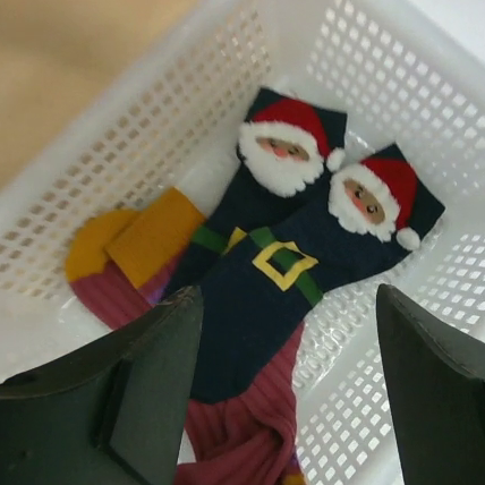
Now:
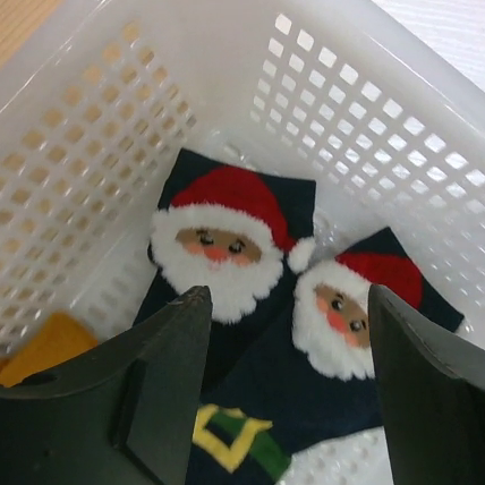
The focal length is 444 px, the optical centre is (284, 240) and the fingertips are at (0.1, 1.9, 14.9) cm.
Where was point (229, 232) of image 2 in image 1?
[288, 142]
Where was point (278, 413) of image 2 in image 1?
[319, 250]
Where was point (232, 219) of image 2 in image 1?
[292, 133]
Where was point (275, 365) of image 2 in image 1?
[317, 220]
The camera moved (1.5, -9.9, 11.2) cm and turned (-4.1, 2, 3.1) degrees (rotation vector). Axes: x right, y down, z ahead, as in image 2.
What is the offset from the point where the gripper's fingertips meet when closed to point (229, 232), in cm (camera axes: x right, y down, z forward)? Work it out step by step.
Match in image 1: (288, 142)
Lens distortion: small
Corrected for the turn = (288, 142) rotated by (4.1, -2, -3.1) degrees = (266, 108)
Disparity in y = 108 − 232 = -124 px
Pixels from centre = 108 − 240 = -132 px
Depth = (focal length × move down − pixels from centre × move ahead) / disparity = (444 × (-9.9) − (-132) × 11.2) / (-124) = (-4395.6 − (-1478.4)) / (-124) = -2917.2 / (-124) = 23.5 cm
Right of the camera = (x − centre x) × depth / focal length = (229 − 284) × 23.5 / 444 = -2.9 cm
Down from the camera = (y − centre y) × depth / focal length = (232 − 240) × 23.5 / 444 = -0.4 cm
Offset = (right, down, depth) − fingertips = (-2.9, -0.4, 23.5) − (0.1, 1.9, 14.9) = (-3.0, -2.3, 8.6) cm
Between the fingers? no
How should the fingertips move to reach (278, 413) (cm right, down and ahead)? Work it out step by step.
Match in image 1: (319, 250)
Lens distortion: small
Corrected for the turn = (319, 250) rotated by (4.1, -2, -3.1) degrees = (303, 217)
Disparity in y = 217 − 413 = -196 px
Pixels from centre = 217 − 240 = -23 px
Depth = (focal length × move down − pixels from centre × move ahead) / disparity = (444 × (-9.9) − (-23) × 11.2) / (-196) = (-4395.6 − (-257.6)) / (-196) = -4138 / (-196) = 21.1 cm
Right of the camera = (x − centre x) × depth / focal length = (278 − 284) × 21.1 / 444 = -0.3 cm
Down from the camera = (y − centre y) × depth / focal length = (413 − 240) × 21.1 / 444 = 8.2 cm
Offset = (right, down, depth) − fingertips = (-0.3, 8.2, 21.1) − (0.1, 1.9, 14.9) = (-0.4, 6.3, 6.2) cm
Between the fingers? no
